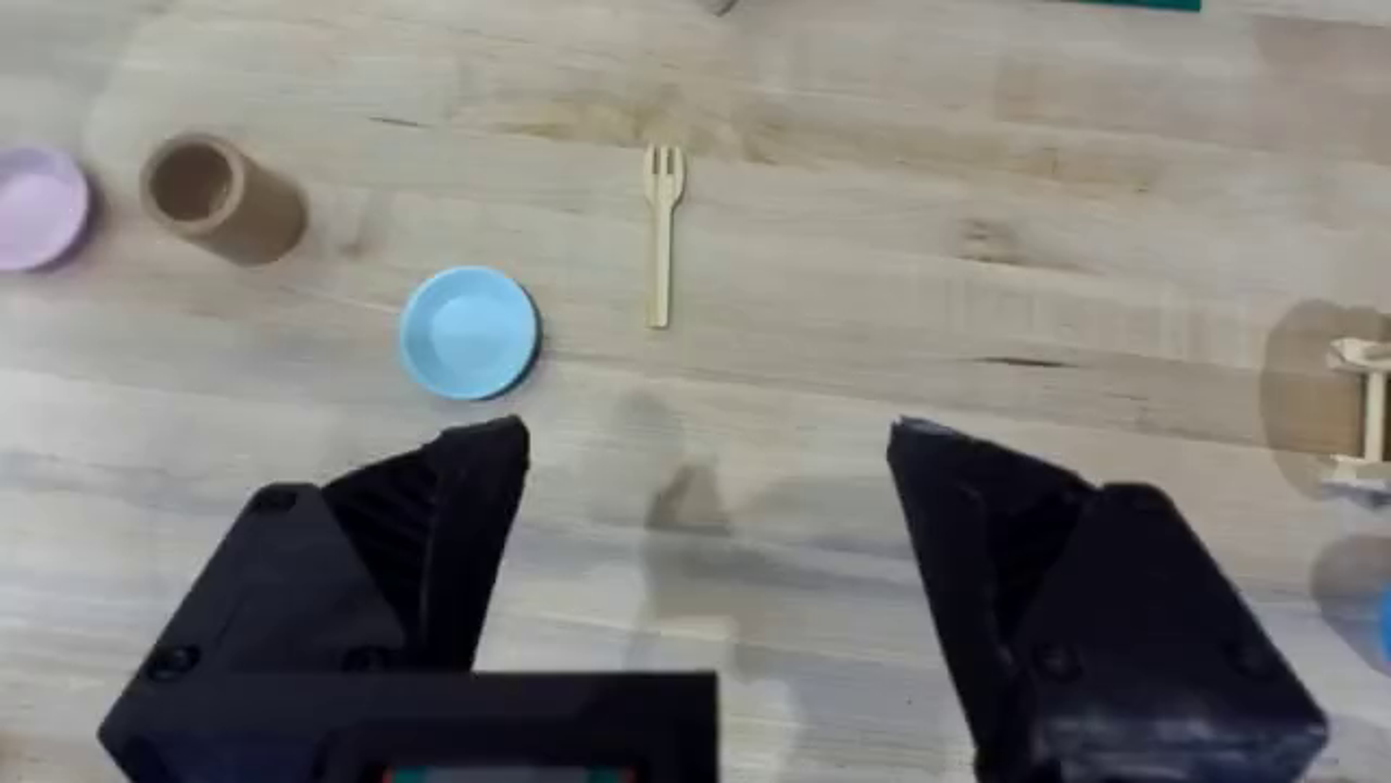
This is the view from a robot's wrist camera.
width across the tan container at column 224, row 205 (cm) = 5
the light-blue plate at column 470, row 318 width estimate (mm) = 80
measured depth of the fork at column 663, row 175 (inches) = 19
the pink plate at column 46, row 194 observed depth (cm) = 48
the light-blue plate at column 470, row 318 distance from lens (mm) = 464
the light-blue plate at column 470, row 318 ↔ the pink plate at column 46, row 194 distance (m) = 0.27
